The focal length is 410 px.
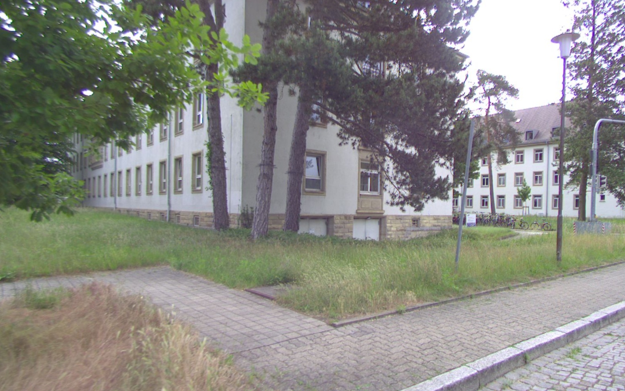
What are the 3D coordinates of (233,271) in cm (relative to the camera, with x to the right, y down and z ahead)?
(-142, 133, 740)

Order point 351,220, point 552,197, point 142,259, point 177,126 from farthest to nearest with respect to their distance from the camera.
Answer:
1. point 552,197
2. point 177,126
3. point 351,220
4. point 142,259

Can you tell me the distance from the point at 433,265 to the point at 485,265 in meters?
1.81

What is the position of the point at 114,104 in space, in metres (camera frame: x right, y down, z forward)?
(-1.85, -0.81, 3.95)

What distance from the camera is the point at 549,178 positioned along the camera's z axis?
200 feet

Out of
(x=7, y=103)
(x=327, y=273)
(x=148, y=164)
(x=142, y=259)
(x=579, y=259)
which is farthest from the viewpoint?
(x=148, y=164)

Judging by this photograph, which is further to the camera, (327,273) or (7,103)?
(327,273)

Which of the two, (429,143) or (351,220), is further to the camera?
(351,220)

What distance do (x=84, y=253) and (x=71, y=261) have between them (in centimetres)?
32

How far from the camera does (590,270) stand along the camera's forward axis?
9277 millimetres

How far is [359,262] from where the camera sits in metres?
7.79

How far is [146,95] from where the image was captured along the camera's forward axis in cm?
373

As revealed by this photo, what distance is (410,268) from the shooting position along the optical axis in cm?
671

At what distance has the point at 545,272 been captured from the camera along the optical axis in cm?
814

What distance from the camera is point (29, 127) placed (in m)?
3.02

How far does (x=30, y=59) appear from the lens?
9.69 feet

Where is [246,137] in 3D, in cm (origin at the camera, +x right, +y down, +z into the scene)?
(-299, -253, 1892)

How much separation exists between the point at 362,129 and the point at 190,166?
33.9ft

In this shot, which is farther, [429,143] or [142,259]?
[429,143]

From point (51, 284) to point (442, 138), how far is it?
10.9 metres

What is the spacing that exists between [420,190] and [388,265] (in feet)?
28.8

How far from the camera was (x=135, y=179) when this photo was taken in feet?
108

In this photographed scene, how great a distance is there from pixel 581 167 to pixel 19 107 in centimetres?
4167
